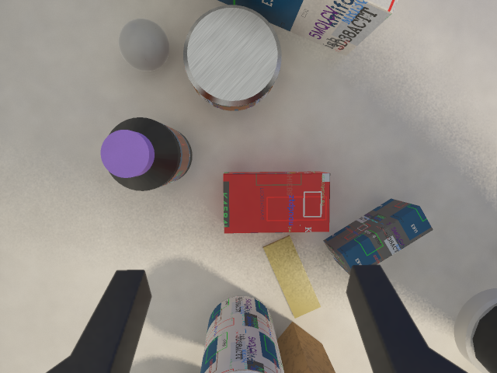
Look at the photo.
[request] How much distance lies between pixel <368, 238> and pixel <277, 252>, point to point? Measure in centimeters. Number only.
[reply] 9.0
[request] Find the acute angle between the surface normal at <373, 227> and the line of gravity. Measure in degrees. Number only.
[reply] 90
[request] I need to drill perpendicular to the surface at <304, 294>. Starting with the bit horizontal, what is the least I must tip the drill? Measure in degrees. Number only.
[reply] 90
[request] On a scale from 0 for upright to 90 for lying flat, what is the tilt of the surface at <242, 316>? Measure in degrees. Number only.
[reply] 0
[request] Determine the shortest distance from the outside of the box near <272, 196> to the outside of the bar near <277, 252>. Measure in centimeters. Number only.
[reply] 1.1
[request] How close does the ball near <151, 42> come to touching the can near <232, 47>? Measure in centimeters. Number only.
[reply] 1.4
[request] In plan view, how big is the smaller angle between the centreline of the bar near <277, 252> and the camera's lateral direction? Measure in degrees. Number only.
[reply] 66
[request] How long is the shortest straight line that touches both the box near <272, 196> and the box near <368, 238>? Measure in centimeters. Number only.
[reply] 1.7
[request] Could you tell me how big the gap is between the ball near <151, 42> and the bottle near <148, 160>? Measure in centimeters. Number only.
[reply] 4.8
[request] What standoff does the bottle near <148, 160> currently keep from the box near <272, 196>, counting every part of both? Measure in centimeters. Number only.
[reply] 3.4
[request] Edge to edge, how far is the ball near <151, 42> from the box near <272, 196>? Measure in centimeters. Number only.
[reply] 11.0
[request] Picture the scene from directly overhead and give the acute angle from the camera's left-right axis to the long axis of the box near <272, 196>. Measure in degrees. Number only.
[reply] 0
